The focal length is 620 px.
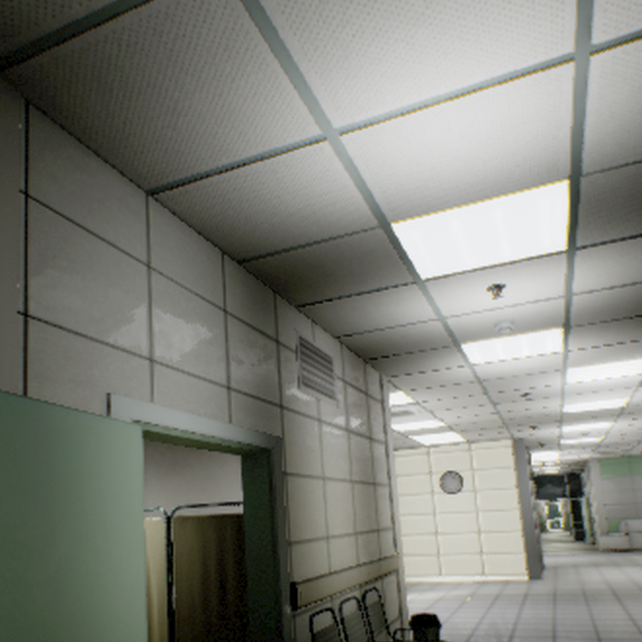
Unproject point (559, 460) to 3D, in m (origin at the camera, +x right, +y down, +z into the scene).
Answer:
(8.43, 5.14, 22.76)

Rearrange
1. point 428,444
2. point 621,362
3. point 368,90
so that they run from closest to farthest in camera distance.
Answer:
point 368,90 < point 621,362 < point 428,444

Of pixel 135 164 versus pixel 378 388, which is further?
pixel 378 388

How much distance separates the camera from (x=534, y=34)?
254cm

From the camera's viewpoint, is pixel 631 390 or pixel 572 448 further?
pixel 572 448

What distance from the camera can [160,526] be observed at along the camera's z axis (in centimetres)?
484

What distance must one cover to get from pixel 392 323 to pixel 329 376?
2.35 feet

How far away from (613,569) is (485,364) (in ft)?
38.4

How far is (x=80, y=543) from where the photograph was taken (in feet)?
6.78

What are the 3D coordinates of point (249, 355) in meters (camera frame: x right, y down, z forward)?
(-0.48, 0.25, 4.12)

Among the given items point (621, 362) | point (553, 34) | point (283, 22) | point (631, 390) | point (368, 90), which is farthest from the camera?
point (631, 390)

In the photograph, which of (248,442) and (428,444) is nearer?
(248,442)

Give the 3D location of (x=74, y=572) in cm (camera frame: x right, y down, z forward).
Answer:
(-87, 89, 200)

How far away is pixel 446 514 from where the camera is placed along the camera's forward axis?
15.2 meters

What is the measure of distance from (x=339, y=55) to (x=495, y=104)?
0.77 metres

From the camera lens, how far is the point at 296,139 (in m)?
2.96

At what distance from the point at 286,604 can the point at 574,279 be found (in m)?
3.21

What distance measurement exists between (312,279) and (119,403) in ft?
7.08

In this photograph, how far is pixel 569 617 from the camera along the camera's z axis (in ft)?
29.7

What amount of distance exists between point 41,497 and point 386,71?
2.03 m

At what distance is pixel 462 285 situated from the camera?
4.92 m

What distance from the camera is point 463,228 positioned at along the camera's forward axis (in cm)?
400

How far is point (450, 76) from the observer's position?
270 centimetres
